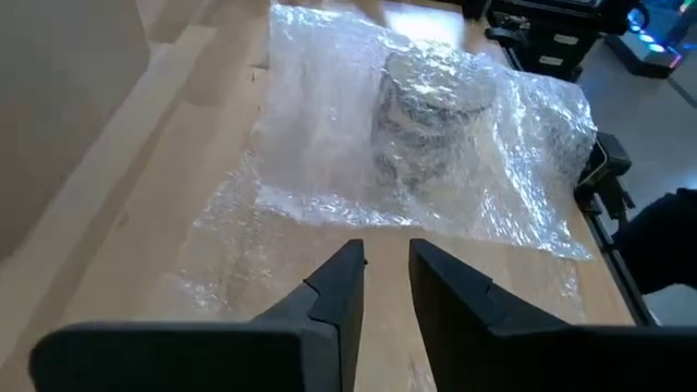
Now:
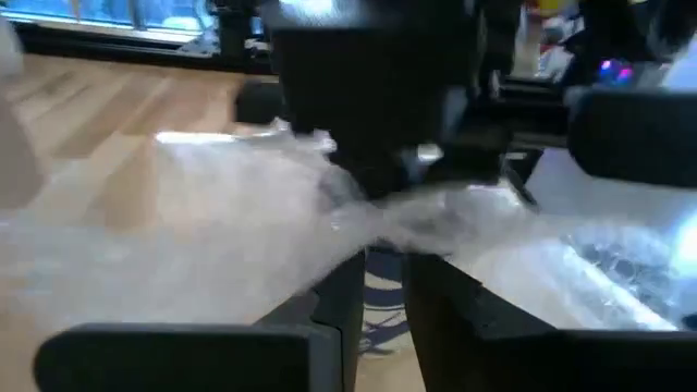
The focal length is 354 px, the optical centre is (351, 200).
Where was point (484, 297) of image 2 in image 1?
on the gripper
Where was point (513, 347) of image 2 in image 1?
on the gripper
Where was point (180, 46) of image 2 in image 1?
out of view
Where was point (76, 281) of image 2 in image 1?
[189, 130]
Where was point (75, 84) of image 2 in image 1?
out of view
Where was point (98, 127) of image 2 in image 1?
[176, 14]
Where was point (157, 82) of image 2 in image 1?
out of view
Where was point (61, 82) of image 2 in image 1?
out of view
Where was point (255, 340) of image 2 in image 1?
on the gripper
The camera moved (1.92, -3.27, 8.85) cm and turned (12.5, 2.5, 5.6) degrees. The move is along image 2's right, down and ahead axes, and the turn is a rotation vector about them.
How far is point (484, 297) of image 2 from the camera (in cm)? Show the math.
In image 1: it moves with the camera, so can't triangulate
Depth ≈ 7.0 cm
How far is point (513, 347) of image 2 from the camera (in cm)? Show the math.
In image 1: it moves with the camera, so can't triangulate
Depth ≈ 4.4 cm
